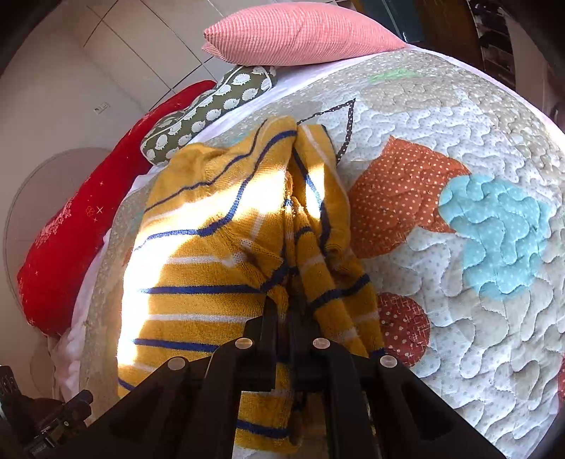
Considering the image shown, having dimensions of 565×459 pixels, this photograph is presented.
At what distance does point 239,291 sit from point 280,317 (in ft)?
0.092

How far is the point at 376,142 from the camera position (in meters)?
0.167

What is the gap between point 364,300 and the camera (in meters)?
0.106

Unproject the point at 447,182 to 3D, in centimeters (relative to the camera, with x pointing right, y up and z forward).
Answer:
(11.7, 4.3, 11.3)

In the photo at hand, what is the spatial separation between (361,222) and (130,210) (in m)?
0.563

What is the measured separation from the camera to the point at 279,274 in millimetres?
112

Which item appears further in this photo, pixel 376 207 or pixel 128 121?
pixel 128 121

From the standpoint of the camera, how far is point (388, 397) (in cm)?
4.8

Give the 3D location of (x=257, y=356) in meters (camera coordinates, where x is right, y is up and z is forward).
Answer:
(-0.008, -0.042, 0.073)

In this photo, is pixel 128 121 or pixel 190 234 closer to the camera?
pixel 190 234

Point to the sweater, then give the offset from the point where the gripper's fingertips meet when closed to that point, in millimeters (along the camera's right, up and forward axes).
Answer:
(212,247), offset (-40, 34, -5)

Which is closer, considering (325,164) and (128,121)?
(325,164)

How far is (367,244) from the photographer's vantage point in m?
0.131

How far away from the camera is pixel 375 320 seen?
3.95 inches

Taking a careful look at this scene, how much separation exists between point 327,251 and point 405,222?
57 mm

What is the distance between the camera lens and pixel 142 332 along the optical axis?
0.419ft

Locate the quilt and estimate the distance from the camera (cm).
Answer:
[459,212], 10.1 cm

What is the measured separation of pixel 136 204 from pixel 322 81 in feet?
1.644

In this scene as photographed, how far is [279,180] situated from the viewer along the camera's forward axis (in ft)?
0.409
